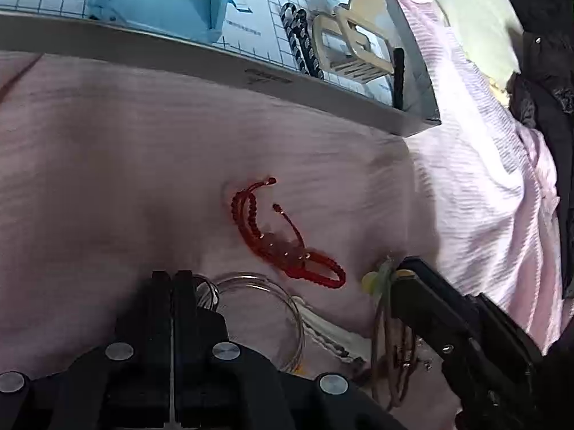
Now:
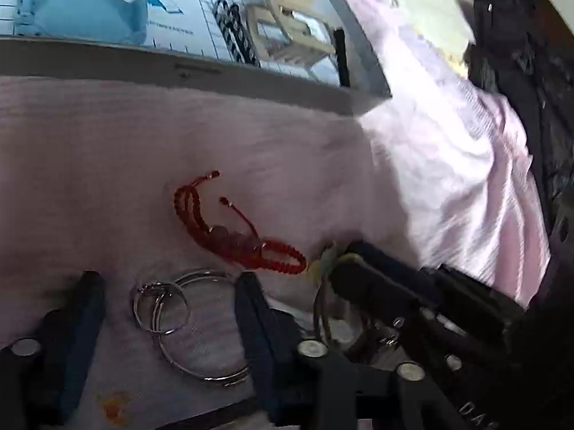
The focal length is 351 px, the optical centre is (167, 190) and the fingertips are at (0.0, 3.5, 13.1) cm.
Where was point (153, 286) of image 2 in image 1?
[200, 285]
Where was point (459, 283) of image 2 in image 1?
[496, 317]
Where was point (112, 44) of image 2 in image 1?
[188, 40]
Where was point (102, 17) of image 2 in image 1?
[177, 9]
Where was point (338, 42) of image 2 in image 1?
[397, 61]
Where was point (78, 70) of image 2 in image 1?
[148, 60]
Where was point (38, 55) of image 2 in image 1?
[111, 41]
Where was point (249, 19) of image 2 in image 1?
[315, 27]
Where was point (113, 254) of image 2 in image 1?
[167, 250]
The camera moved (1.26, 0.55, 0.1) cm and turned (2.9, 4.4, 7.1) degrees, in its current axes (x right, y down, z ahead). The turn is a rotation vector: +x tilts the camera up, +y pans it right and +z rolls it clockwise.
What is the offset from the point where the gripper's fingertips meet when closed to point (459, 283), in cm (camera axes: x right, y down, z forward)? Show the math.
Same point in image 1: (496, 317)
Lens distortion: too large to triangulate
Estimated depth: about 13.3 cm
Right of the camera: about 15.6 cm
Down from the camera: about 4.9 cm
Offset = (right, down, depth) - fingertips = (15.6, 4.9, 13.3) - (0.0, 3.5, 13.1) = (15.6, 1.4, 0.2) cm
Between the fingers? no
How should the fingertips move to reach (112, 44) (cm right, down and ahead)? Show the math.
Same point in image 1: (188, 40)
Lens distortion: too large to triangulate
Estimated depth: about 12.0 cm
Right of the camera: about -2.0 cm
Down from the camera: about -5.4 cm
Offset = (right, down, depth) - fingertips = (-2.0, -5.4, 12.0) - (0.0, 3.5, 13.1) = (-2.0, -8.9, -1.1) cm
Between the fingers? no
